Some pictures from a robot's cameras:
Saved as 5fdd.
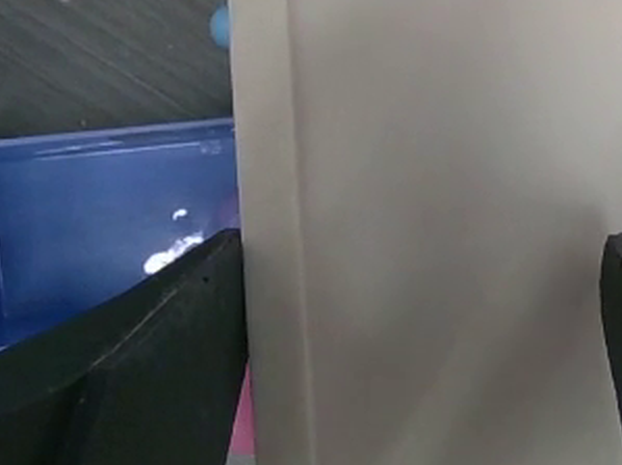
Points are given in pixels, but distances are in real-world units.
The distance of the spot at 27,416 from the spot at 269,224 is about 6.9 cm.
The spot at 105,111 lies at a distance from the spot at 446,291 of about 26.2 cm.
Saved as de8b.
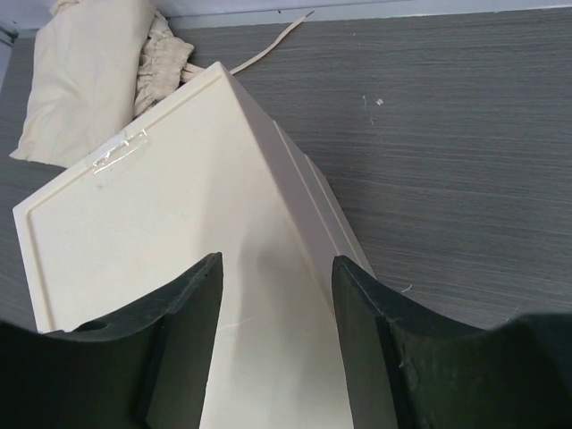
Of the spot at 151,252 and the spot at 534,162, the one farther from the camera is the spot at 534,162.
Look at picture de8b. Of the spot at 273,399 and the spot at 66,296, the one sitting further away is the spot at 66,296.
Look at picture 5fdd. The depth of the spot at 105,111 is 37.1 cm.
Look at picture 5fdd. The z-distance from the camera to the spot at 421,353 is 14.4 cm.
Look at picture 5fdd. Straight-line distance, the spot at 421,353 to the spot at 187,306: 4.7 cm.
